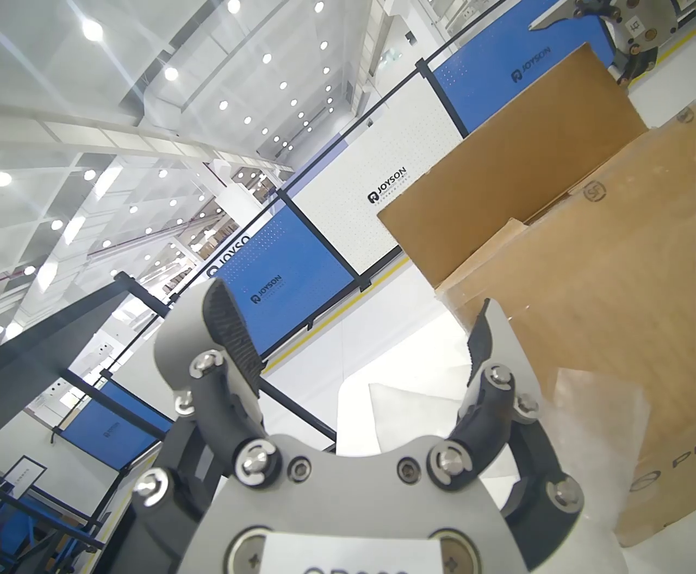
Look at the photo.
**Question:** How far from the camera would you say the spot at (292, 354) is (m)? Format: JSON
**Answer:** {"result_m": 2.513}

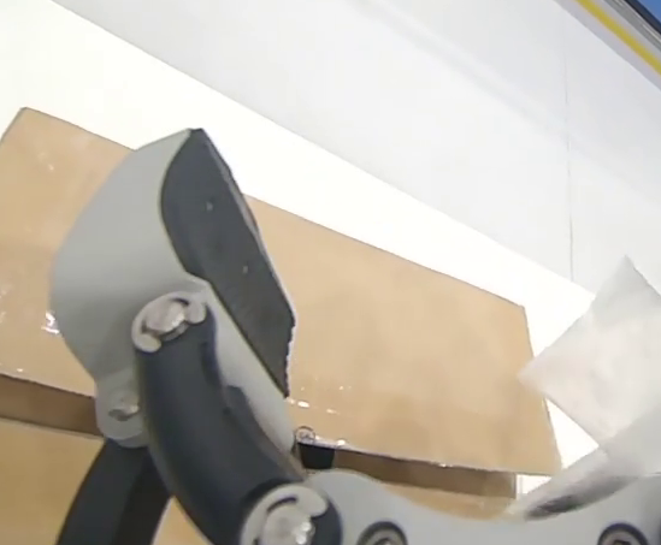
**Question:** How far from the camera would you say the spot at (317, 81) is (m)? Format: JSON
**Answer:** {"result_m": 1.366}

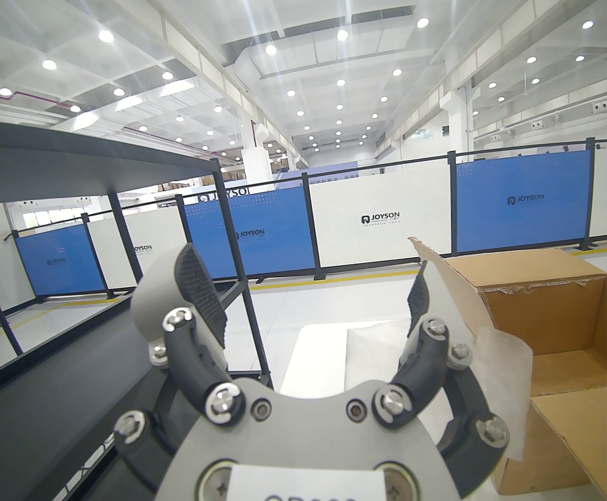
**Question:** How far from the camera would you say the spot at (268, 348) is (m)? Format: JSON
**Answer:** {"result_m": 1.486}

